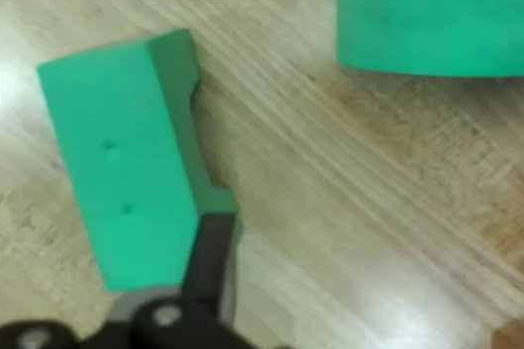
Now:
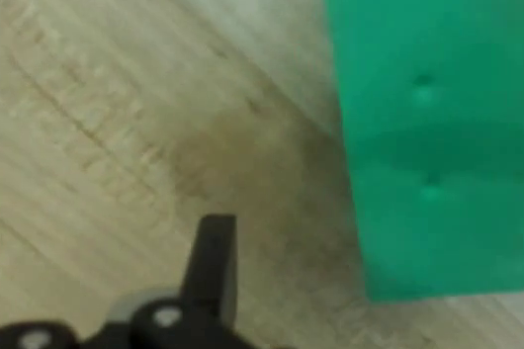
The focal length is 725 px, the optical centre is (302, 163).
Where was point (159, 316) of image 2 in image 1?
on the gripper
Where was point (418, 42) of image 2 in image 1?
[92, 117]
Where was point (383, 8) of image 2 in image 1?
[69, 98]
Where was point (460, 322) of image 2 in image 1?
hidden
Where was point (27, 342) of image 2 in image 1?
on the gripper
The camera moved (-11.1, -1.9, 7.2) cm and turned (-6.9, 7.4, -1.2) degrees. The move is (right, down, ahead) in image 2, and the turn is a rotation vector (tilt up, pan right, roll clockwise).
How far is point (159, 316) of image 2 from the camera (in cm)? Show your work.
Match in image 1: it moves with the camera, so can't triangulate
Depth ≈ 11.2 cm
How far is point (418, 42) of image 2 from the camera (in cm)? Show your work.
Match in image 1: (92, 117)
Lens distortion: small
Corrected for the turn = (92, 117) rotated by (6.9, -7.4, 1.2) degrees = (-16, 18)
Parallax in x = -16 - 418 = -434 px
Pixels from centre = -16 - 302 = -318 px
Depth = (focal length * move right - pixels from centre * move ahead) / parallax = (725 * (-11.1) - (-318) * 7.2) / (-434) = (-8047.5 - (-2289.6)) / (-434) = -5757.9 / (-434) = 13.3 cm
